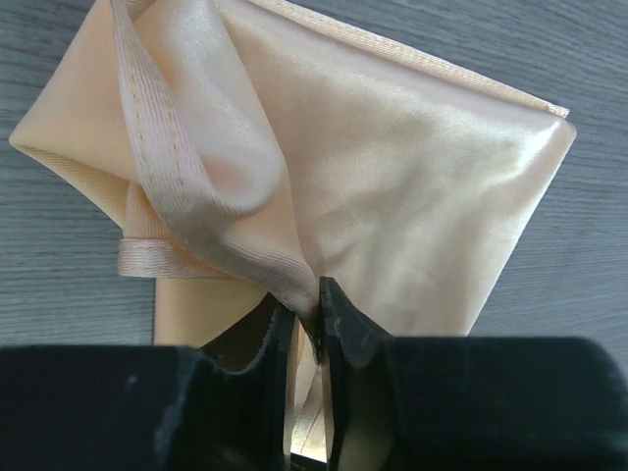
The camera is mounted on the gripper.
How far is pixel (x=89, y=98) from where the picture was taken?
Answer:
95 mm
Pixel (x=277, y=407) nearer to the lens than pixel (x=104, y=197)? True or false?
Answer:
true
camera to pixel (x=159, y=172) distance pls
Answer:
95 mm
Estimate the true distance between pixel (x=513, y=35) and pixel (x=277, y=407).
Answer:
152 mm
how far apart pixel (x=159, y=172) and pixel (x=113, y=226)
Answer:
34 mm
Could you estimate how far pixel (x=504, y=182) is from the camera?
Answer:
175 mm
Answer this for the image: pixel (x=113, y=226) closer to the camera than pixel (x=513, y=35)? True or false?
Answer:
true
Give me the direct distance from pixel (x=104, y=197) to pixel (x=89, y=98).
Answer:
27 mm
